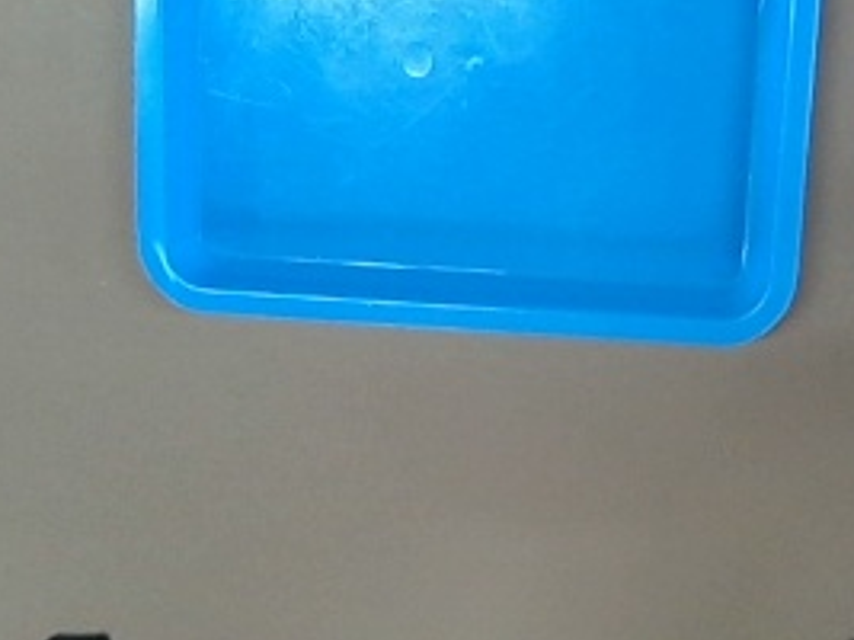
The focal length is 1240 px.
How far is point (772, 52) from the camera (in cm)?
60.5
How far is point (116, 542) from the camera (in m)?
0.685
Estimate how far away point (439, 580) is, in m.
0.676
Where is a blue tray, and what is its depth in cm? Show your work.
Pixel: (478, 36)
Opposite edges: (138, 44), (813, 70)
Size in the image = √((813 − 138)² + (70 − 44)²) = 676 px
Actual size ≈ 33.1 cm
Depth = focal length × actual size ÷ size in the image = 1240 × 33.1 ÷ 676 = 60.7 cm
